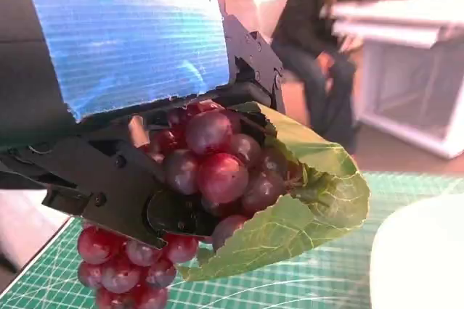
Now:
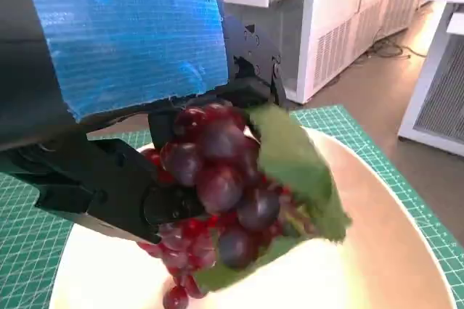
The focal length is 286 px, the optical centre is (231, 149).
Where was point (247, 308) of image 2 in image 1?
out of view
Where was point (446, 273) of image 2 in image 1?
out of view
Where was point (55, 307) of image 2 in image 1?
out of view
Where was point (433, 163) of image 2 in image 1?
out of view
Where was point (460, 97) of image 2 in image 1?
out of view
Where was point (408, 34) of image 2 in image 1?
out of view
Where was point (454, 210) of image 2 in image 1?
out of view
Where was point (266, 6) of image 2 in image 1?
[430, 43]
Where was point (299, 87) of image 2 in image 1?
[449, 136]
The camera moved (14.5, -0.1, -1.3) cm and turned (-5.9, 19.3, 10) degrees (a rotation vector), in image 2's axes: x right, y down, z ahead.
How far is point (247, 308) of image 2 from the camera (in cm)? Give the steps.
In image 1: out of view, so can't triangulate
Depth by eye ≈ 20.2 cm
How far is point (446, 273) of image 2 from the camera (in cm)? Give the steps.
In image 1: out of view, so can't triangulate
Depth by eye ≈ 21.7 cm
